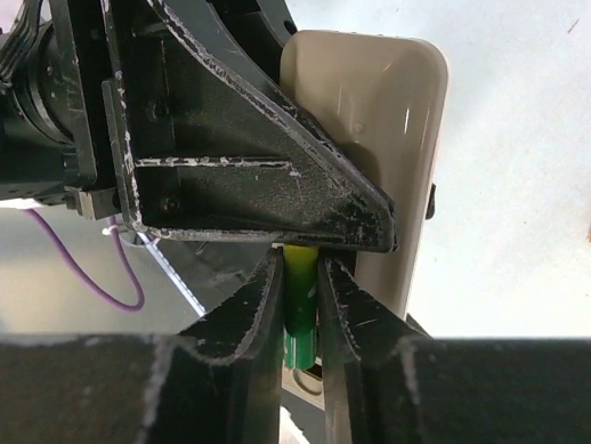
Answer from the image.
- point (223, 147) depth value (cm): 13.5
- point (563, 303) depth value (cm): 31.8
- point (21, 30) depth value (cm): 16.4
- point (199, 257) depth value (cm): 46.9
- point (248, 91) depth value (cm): 12.0
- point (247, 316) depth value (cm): 8.9
